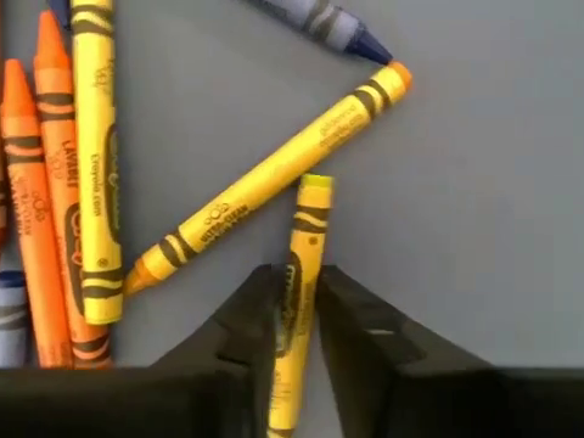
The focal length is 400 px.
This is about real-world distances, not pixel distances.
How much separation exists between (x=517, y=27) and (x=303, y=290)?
0.261 feet

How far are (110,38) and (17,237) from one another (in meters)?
0.05

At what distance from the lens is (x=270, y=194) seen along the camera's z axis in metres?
0.09

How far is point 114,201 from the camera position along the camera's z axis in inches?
3.33

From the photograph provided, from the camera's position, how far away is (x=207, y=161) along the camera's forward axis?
8.9 cm

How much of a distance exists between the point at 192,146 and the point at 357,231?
4.4 centimetres

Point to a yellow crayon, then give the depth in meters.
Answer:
(304, 231), 0.094 meters

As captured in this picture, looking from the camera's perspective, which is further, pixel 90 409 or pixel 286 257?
pixel 286 257

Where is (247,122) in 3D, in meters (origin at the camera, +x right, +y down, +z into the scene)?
(-0.010, -0.022, 0.089)

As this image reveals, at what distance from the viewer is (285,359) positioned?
0.321 ft

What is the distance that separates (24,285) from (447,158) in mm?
105

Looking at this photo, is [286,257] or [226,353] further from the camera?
[286,257]

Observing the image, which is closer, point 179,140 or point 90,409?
point 90,409

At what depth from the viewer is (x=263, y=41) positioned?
0.284ft

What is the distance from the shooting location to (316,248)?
95 mm

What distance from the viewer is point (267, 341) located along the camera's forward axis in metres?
0.07

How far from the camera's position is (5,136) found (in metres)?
0.08

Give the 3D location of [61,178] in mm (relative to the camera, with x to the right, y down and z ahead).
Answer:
(-50, -9, 82)
